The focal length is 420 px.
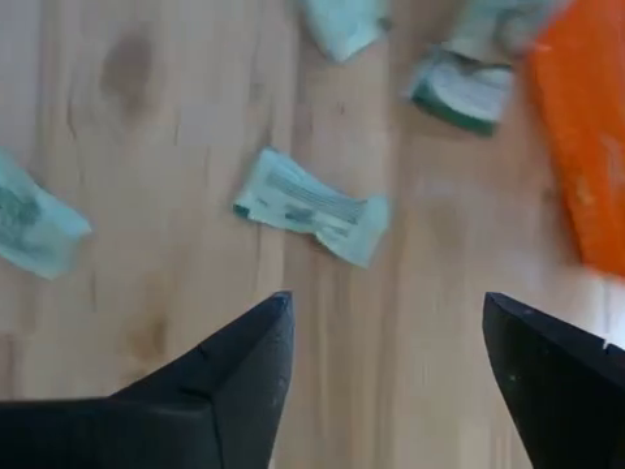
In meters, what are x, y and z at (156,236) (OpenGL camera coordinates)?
(-0.057, -0.001, -0.163)

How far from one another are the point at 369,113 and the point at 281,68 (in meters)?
0.041

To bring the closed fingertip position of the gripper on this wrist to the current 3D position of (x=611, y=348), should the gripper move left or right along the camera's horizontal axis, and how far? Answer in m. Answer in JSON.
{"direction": "right", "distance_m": 0.031}

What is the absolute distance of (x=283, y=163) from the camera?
17.5 cm

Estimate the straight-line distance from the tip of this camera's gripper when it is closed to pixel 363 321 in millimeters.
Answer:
75

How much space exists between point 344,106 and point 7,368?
0.514ft

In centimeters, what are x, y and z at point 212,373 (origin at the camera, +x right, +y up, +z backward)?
(-1.5, -2.2, -6.7)

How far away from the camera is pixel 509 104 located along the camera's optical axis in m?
0.203

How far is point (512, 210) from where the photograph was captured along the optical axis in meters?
0.200

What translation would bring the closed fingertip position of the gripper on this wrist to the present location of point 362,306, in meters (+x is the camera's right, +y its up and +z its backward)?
(0.001, -0.012, -0.073)

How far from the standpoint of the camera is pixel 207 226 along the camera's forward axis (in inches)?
6.60

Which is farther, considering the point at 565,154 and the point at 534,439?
the point at 565,154

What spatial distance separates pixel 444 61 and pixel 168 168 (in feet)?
0.428

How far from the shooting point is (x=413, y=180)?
0.189m

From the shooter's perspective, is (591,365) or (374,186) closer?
(591,365)

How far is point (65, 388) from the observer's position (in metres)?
0.155

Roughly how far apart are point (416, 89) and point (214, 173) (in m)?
0.098

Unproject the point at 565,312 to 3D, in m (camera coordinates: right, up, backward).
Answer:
(0.130, -0.040, -0.205)

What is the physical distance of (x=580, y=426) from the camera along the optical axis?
0.212ft

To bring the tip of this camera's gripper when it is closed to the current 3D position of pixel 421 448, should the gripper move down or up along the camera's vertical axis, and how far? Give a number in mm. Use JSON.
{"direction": "down", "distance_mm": 77}

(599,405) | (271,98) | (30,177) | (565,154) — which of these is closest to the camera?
(599,405)

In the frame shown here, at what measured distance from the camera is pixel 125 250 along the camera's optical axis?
0.527ft

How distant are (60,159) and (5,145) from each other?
0.055 ft

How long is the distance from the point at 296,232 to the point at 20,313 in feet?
0.326

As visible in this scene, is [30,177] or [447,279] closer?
[30,177]

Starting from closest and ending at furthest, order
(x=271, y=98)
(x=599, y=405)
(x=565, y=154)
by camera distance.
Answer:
(x=599, y=405) < (x=271, y=98) < (x=565, y=154)

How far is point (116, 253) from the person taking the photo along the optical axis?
160mm
